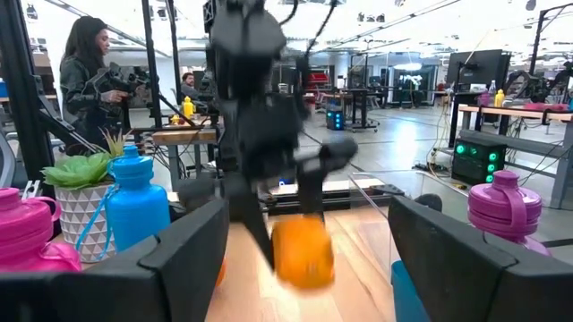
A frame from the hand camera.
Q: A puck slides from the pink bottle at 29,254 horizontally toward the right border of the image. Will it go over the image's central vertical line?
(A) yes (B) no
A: (A) yes
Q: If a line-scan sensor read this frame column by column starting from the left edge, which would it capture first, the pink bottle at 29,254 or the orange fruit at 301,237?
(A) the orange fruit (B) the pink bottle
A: (B) the pink bottle
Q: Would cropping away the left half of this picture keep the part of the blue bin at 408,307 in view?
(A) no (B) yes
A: (B) yes
